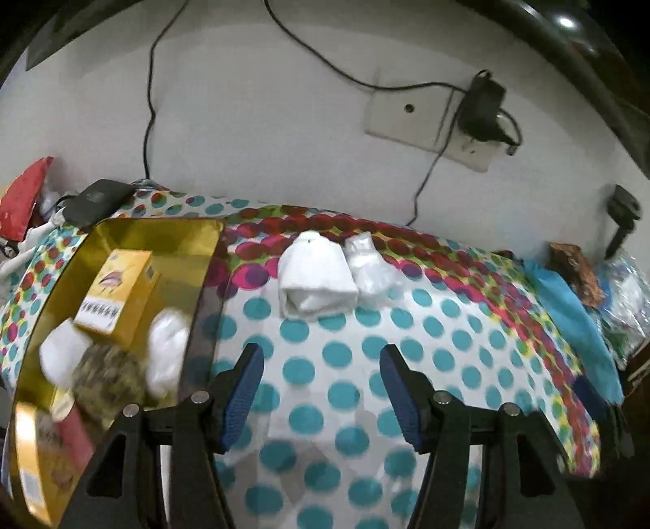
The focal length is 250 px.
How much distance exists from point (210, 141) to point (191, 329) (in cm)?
25.6

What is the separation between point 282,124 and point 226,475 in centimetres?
33.7

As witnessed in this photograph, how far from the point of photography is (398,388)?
8.5cm

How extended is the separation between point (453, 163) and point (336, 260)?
209mm

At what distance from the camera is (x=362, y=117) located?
233 mm

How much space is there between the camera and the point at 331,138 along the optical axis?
0.258m

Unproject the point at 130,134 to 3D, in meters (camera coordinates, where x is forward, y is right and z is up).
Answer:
(0.240, -0.284, 0.219)

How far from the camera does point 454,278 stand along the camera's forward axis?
0.279 m

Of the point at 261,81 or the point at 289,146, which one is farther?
the point at 289,146

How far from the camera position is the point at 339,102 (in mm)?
224

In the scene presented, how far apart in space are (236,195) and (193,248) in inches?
5.19

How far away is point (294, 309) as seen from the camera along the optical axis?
0.207 metres

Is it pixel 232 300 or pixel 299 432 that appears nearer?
pixel 299 432

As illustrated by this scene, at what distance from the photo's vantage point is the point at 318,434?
0.494 ft

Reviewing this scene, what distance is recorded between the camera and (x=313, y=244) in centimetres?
20.0

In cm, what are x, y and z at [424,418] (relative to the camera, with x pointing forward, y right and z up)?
(6.5, 3.3, -4.3)

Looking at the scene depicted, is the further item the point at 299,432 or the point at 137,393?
the point at 299,432

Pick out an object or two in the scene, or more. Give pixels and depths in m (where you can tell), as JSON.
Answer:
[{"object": "yellow box", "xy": [118, 295], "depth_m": 0.152}, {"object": "white crumpled plastic bag", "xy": [372, 267], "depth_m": 0.217}, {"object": "polka-dot tablecloth", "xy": [325, 366], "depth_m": 0.187}, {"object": "white rolled cloth", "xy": [315, 277], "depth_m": 0.187}, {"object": "black box", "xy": [96, 200]}, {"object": "gold tray", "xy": [179, 240], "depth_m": 0.213}]
